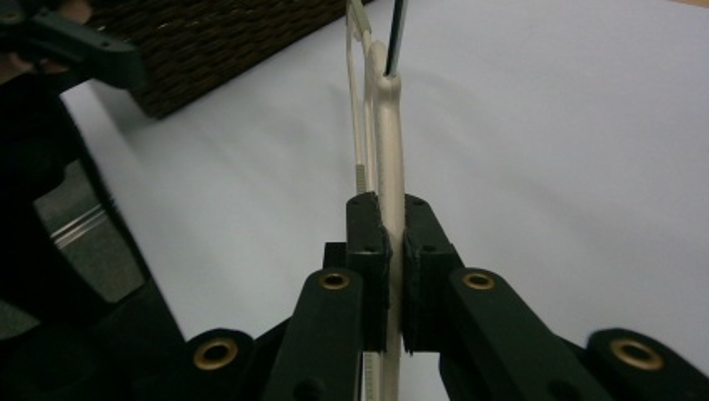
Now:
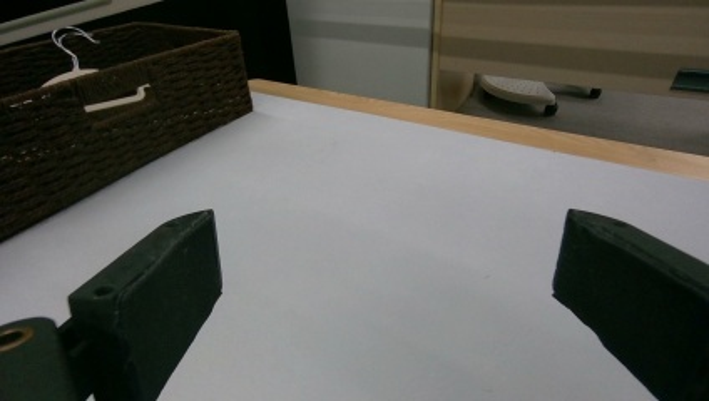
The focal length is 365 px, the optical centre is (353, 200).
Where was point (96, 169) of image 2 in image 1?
[254, 40]
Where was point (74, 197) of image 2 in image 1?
[234, 71]
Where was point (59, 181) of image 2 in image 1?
[222, 51]
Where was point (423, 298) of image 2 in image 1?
[680, 260]
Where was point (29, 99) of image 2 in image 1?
out of view
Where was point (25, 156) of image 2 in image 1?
[193, 20]
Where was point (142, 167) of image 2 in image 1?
[297, 42]
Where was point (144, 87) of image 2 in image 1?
out of view
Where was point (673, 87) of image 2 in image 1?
out of view
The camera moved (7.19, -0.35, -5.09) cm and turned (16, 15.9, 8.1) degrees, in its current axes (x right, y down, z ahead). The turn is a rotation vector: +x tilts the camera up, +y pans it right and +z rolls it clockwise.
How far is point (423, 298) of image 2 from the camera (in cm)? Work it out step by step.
Match in image 1: (680, 260)
Lens distortion: small
With the camera's turn undone = (680, 260) rotated by (-16, -15.9, -8.1) degrees = (555, 315)
Shift in x = 555 − 423 = 132 px
Pixels from centre = 555 − 353 = 202 px
Depth = (focal length × move right − pixels from centre × move ahead) ÷ shift = (365 × 7.19 − 202 × (-5.09)) ÷ 132 = (2624.35 − (-1028.18)) ÷ 132 = 3652.53 ÷ 132 = 27.7 cm
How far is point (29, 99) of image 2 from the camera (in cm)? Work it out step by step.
Match in image 1: out of view, so can't triangulate
Estimated depth ≈ 34.7 cm
